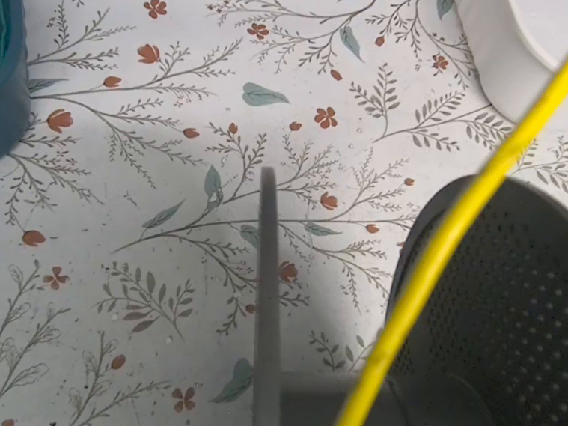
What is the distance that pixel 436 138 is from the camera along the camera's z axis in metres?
0.36

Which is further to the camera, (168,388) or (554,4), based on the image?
(554,4)

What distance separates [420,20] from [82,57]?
254mm

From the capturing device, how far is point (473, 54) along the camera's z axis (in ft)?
1.26

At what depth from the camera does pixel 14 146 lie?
296mm

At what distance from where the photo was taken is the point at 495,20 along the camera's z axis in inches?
13.64

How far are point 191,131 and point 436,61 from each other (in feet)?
0.64

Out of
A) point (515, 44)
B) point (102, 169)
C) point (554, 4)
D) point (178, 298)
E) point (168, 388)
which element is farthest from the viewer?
point (554, 4)

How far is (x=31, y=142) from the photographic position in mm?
299

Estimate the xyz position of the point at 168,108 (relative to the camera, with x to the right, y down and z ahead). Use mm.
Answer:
(-75, -63, 328)

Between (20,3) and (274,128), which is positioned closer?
(20,3)

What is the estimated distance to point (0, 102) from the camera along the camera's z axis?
0.25m

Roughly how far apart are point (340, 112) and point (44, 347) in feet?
0.75

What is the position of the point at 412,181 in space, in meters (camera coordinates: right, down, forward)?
(0.085, -0.019, 0.339)

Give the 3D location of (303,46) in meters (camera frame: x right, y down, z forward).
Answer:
(0.013, -0.112, 0.371)

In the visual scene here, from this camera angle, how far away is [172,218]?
296 millimetres

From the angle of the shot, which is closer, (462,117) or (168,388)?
(168,388)

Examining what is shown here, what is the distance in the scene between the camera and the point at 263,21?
37.4cm

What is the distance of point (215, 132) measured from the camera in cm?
32.7

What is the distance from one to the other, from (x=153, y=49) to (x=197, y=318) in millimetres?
179

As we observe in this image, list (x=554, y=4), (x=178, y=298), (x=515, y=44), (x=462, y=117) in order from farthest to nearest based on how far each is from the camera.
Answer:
1. (x=554, y=4)
2. (x=462, y=117)
3. (x=515, y=44)
4. (x=178, y=298)

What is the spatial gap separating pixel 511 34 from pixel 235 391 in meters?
0.27

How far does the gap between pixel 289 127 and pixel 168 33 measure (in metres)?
0.11
